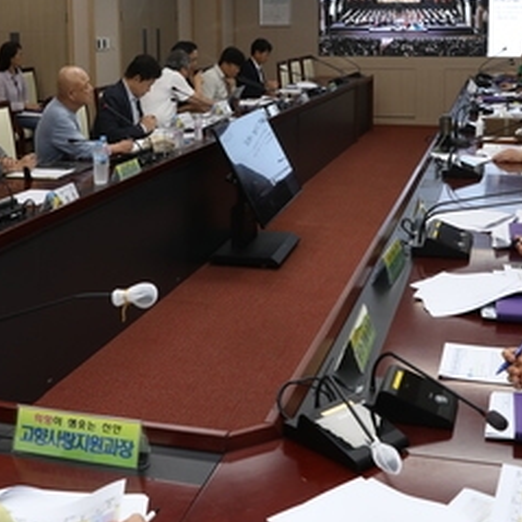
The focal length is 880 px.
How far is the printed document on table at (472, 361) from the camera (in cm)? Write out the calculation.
Opposite edges: (437, 369), (507, 376)
Actual size parallel to the image plane ≈ 14.5 cm
Apparent size = √((507 - 437)² + (376 - 369)²) = 70 px
Depth = focal length · actual size / apparent size = 880 · 14.5 / 70 = 182.3 cm
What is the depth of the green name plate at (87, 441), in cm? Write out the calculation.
Opposite edges: (14, 428), (147, 446)
Actual size parallel to the image plane ≈ 21.9 cm
Apparent size = √((147 - 14)² + (446 - 428)²) = 134 px
Depth = focal length · actual size / apparent size = 880 · 21.9 / 134 = 143.8 cm
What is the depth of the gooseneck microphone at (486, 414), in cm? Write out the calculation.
Opposite edges: (368, 389), (508, 420)
Actual size parallel to the image plane ≈ 25.1 cm
Apparent size = √((508 - 368)² + (420 - 389)²) = 143 px
Depth = focal length · actual size / apparent size = 880 · 25.1 / 143 = 154.5 cm
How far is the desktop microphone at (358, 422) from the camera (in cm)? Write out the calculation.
Opposite edges: (279, 387), (402, 466)
Actual size parallel to the image plane ≈ 23.9 cm
Apparent size = √((402 - 279)² + (466 - 387)²) = 146 px
Depth = focal length · actual size / apparent size = 880 · 23.9 / 146 = 144.1 cm
